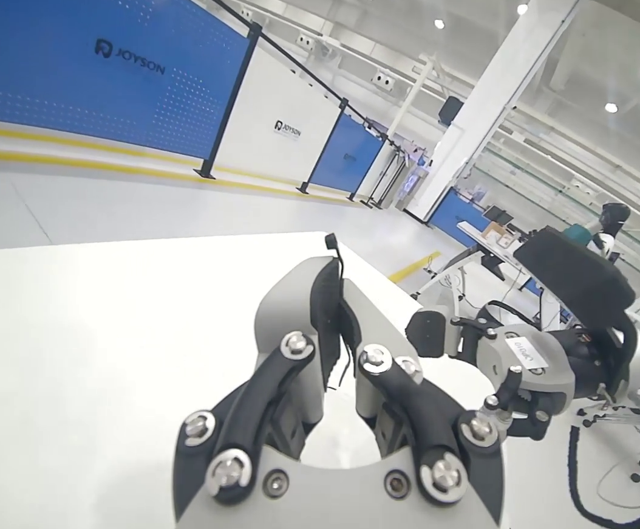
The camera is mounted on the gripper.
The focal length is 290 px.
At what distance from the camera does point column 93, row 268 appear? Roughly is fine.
34 centimetres.
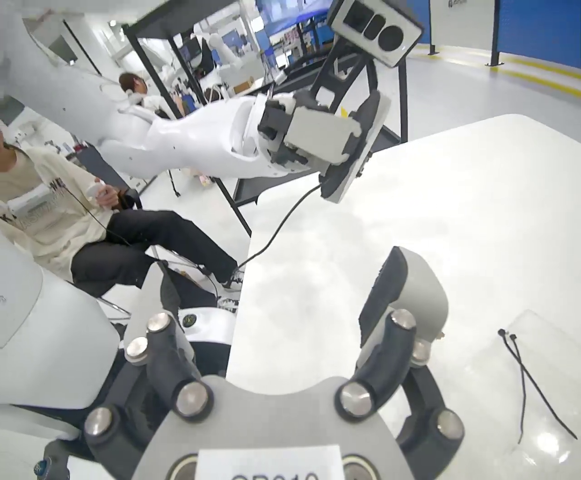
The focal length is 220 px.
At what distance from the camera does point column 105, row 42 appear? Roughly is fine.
280 centimetres.
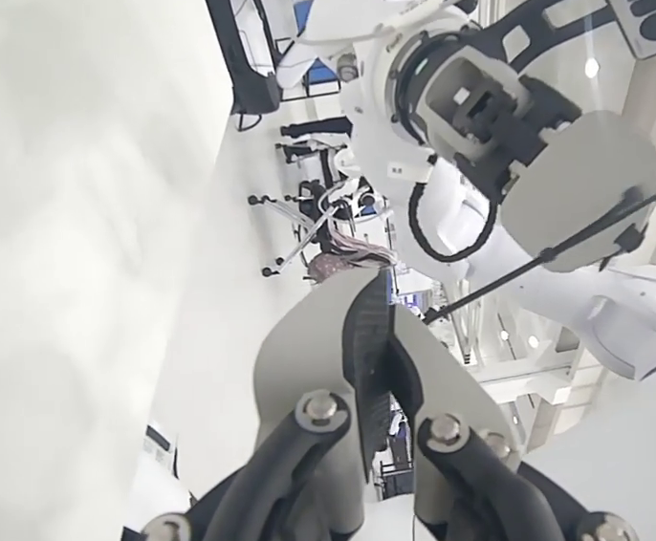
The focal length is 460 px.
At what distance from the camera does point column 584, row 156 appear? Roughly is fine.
16 centimetres.
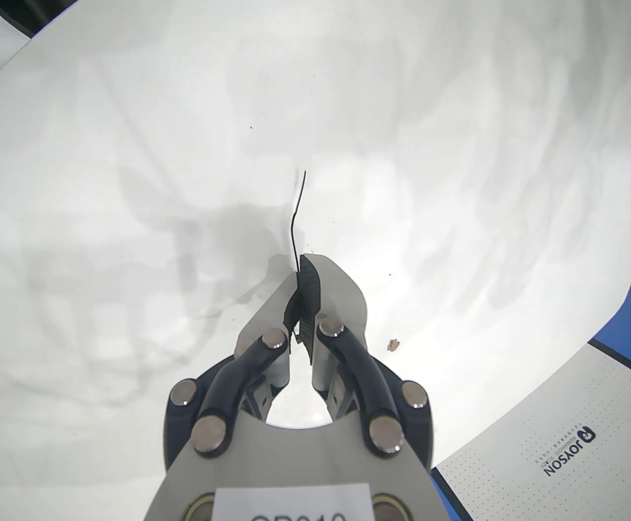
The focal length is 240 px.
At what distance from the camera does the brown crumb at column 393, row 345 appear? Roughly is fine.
20 centimetres.
